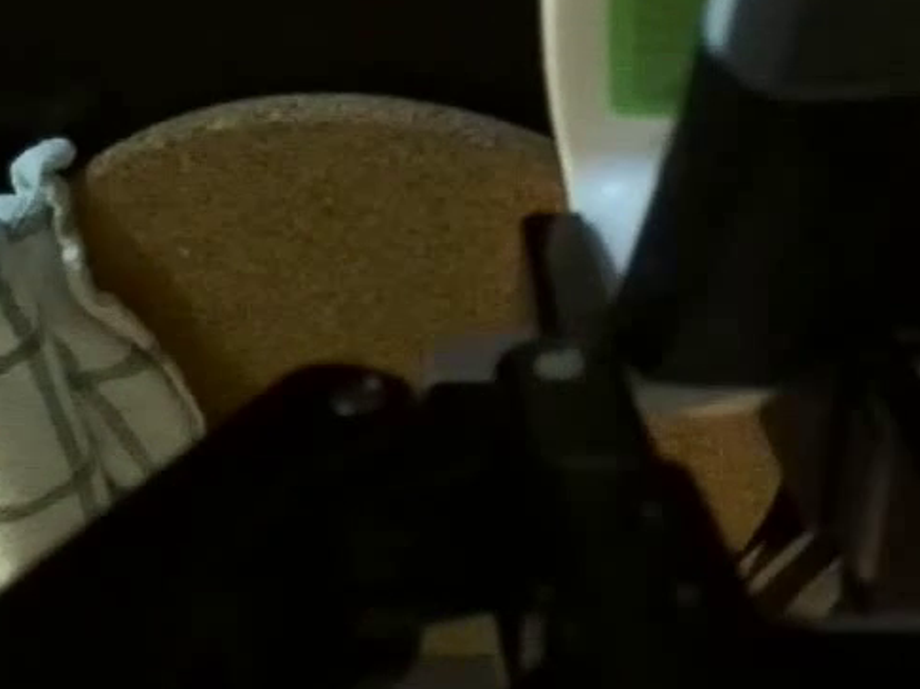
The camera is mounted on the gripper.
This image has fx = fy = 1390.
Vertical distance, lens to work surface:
211 mm
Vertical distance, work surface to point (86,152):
0 mm
